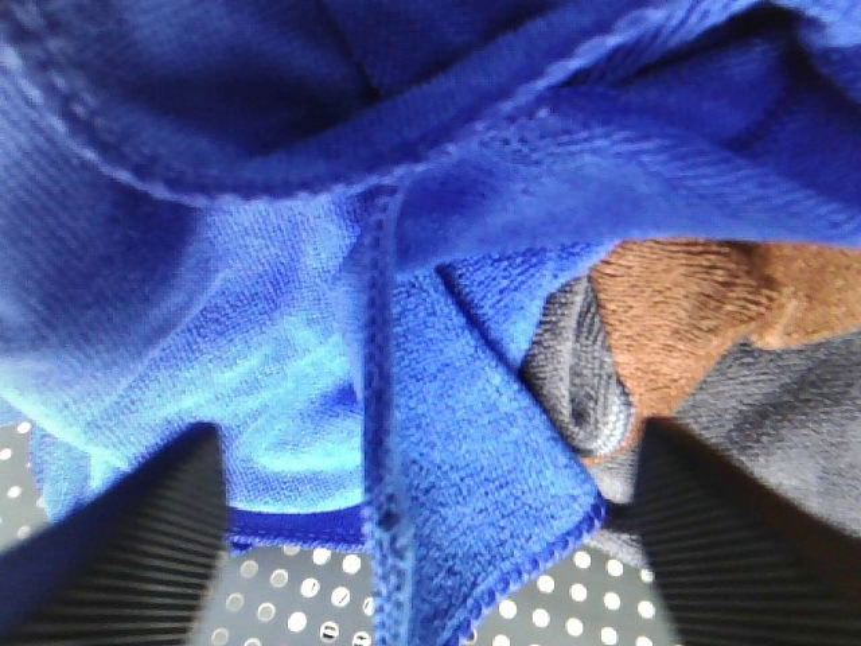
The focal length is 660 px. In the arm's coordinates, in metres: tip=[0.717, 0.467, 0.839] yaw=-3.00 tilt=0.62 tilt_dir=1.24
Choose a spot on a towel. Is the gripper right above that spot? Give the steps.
Towel: at (269, 338)
Going straight down, the gripper lands at: (427, 468)
Offset right in the picture ≈ -0.048 m
Offset up in the picture ≈ -0.017 m, after correcting for the viewing angle (in raw pixels, the point is above the landing spot)
Picture right, in the arm's axes = (cos(yaw), sin(yaw)) = (cos(-3.00), sin(-3.00)) = (-0.990, -0.141)
Picture up, in the arm's axes = (-sin(yaw), cos(yaw)) = (0.141, -0.990)
Move = offset right * picture right + offset up * picture up = -0.048 * (-0.990, -0.141) + (-0.017) * (0.141, -0.990) = (0.045, 0.024) m
Target = tip + move = (0.717, 0.467) + (0.045, 0.024) = (0.762, 0.491) m
Length of the move = sqrt(0.045^2 + 0.024^2) = 0.051 m
Lined up (within 0.02 m)? 0.051 >= 0.02, so no
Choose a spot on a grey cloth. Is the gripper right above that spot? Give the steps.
Grey cloth: at (579, 362)
Going straight down, the gripper lands at: (427, 468)
Offset right in the picture ≈ 0.023 m
Offset up in the picture ≈ -0.013 m, after correcting for the viewing angle (in raw pixels, the point is above the landing spot)
Picture right, in the arm's axes = (cos(yaw), sin(yaw)) = (cos(-3.00), sin(-3.00)) = (-0.990, -0.141)
Picture up, in the arm's axes = (-sin(yaw), cos(yaw)) = (0.141, -0.990)
Move = offset right * picture right + offset up * picture up = 0.023 * (-0.990, -0.141) + (-0.013) * (0.141, -0.990) = (-0.025, 0.010) m
Target = tip + move = (0.717, 0.467) + (-0.025, 0.010) = (0.692, 0.477) m
Length of the move = sqrt((-0.025)^2 + 0.010^2) = 0.027 m
Lined up (within 0.02 m)? 0.027 >= 0.02, so no
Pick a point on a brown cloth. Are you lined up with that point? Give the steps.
Brown cloth: at (727, 303)
Going straight down, the gripper lands at: (427, 468)
Offset right in the picture ≈ 0.045 m
Offset up in the picture ≈ 0.013 m
Picture right, in the arm's axes = (cos(yaw), sin(yaw)) = (cos(-3.00), sin(-3.00)) = (-0.990, -0.141)
Picture up, in the arm's axes = (-sin(yaw), cos(yaw)) = (0.141, -0.990)
Move = offset right * picture right + offset up * picture up = 0.045 * (-0.990, -0.141) + 0.013 * (0.141, -0.990) = (-0.043, -0.019) m
Target = tip + move = (0.717, 0.467) + (-0.043, -0.019) = (0.674, 0.448) m
Length of the move = sqrt((-0.043)^2 + (-0.019)^2) = 0.047 m
Lined up (within 0.02 m)? 0.047 >= 0.02, so no
